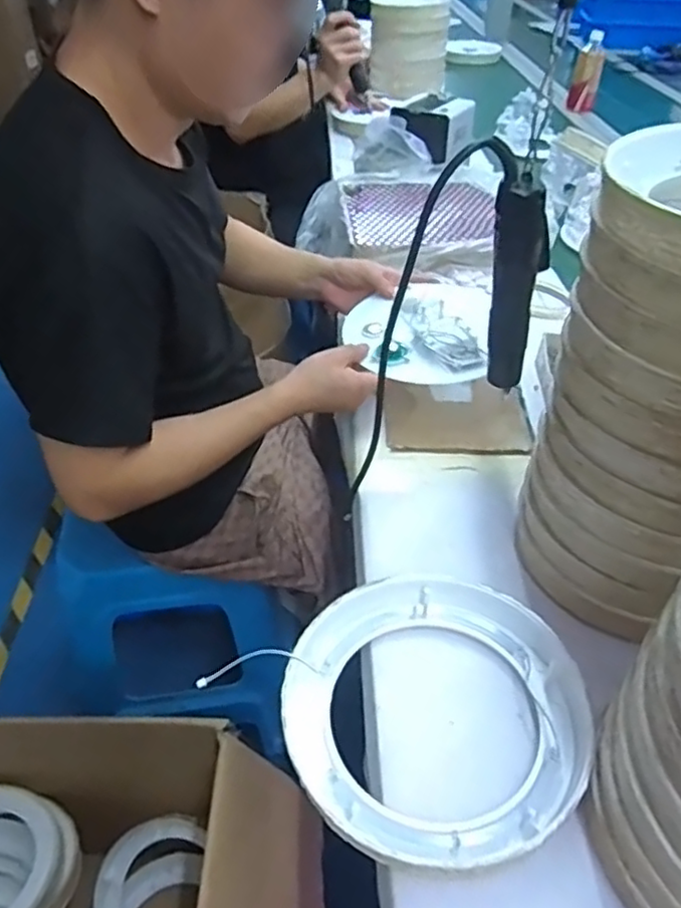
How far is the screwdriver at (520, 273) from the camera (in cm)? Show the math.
Opposite edges: (524, 182), (514, 387)
True size across the view ≈ 18.0 cm
Size in pixels = √((524 − 514)² + (387 − 182)²) = 205 px
Focal length ≈ 660 px
Depth = focal length × true size / size in pixels = 660 × 18.0 / 205 = 58.0 cm
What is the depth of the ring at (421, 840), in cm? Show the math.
Opposite edges: (281, 726), (594, 726)
True size across the view ≈ 22.7 cm
Size in pixels = 594 − 281 = 313 px
Depth = focal length × true size / size in pixels = 660 × 22.7 / 313 = 47.9 cm
